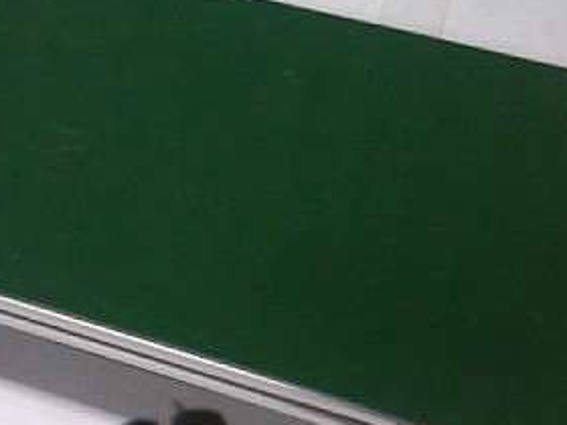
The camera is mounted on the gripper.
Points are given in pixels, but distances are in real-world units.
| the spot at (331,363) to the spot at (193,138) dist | 9 cm |
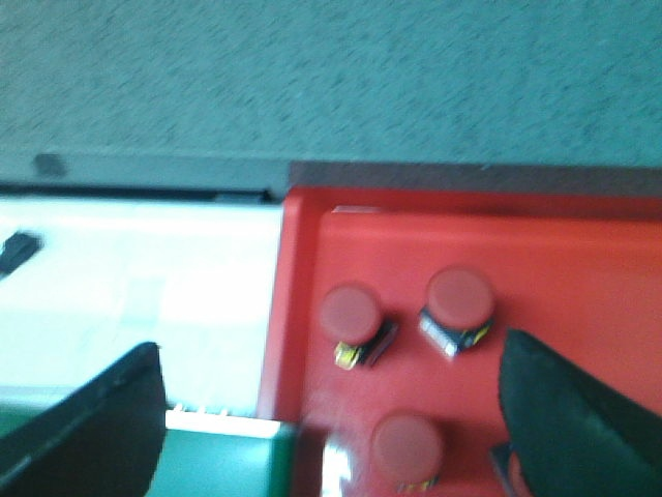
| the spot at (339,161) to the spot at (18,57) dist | 26 cm |
